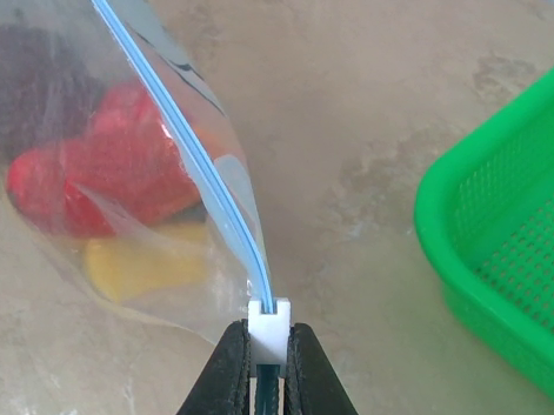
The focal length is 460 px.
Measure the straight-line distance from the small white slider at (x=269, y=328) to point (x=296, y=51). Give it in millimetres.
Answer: My estimate is 474 millimetres.
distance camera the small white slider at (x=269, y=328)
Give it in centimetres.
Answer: Around 9.0 centimetres.
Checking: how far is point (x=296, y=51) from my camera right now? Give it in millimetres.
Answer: 520 millimetres.
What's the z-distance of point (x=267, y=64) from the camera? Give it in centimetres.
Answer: 50.9 centimetres from the camera.
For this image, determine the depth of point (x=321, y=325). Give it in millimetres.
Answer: Roughly 330 millimetres from the viewpoint.
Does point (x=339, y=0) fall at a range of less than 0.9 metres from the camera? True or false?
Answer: true
